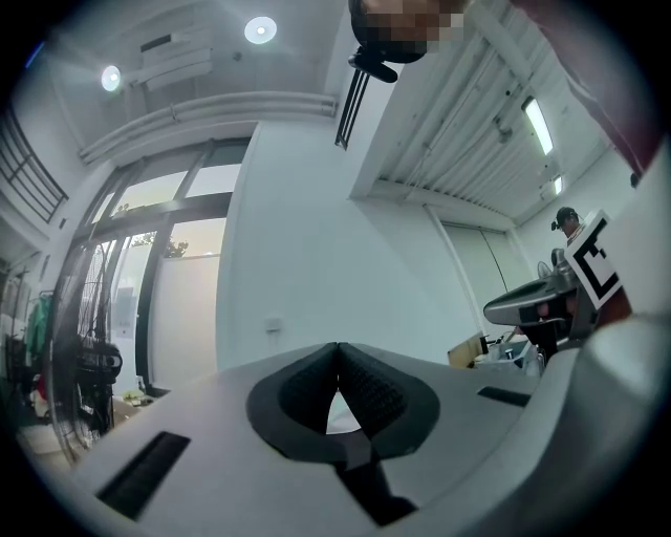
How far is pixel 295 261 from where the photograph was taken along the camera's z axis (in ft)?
4.29

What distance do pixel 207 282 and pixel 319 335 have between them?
127.9 centimetres

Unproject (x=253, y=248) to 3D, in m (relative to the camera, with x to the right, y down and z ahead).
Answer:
(-0.700, -0.169, 1.262)

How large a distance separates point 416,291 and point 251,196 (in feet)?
6.54

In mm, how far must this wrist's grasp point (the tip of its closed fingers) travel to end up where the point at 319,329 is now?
1108

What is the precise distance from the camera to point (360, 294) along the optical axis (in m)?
1.32

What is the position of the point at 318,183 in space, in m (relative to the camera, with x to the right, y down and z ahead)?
(-0.199, -1.043, 1.793)

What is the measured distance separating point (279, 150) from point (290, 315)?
2.32 meters

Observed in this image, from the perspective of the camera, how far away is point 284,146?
2.03m

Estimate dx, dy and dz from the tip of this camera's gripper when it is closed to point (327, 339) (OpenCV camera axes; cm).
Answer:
(-5.9, 48.5, 100.7)

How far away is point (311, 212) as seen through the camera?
1.57m

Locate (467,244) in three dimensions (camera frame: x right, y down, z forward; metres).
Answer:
(2.408, -0.413, 2.346)

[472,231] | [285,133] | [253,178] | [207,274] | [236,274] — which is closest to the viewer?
[236,274]

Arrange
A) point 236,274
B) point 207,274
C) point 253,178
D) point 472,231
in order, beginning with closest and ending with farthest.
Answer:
point 236,274 → point 207,274 → point 253,178 → point 472,231

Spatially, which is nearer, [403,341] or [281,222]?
[403,341]

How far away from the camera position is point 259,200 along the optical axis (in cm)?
148.4

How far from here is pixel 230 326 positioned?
973 millimetres

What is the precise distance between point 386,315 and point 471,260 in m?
2.15

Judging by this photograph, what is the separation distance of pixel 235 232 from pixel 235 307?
27.00 inches

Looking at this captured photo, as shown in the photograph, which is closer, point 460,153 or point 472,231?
point 460,153

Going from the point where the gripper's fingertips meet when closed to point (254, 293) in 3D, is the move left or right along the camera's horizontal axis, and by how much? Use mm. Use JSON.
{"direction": "left", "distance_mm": 621}

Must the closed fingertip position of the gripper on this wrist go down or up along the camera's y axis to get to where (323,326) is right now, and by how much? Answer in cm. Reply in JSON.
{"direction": "down", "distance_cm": 39.5}

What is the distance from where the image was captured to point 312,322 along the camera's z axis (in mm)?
1141

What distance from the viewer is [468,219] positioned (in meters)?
2.33

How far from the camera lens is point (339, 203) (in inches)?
67.49

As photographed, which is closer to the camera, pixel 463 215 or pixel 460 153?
pixel 460 153

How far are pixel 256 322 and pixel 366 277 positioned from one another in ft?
3.22
